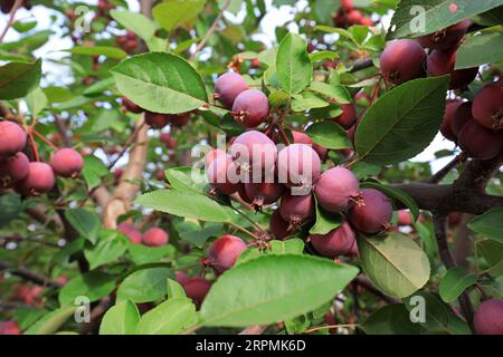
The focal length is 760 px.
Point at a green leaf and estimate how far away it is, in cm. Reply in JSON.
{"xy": [273, 289], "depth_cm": 35.8}
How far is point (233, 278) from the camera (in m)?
0.36
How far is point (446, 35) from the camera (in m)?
0.47
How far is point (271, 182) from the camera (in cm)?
48.2
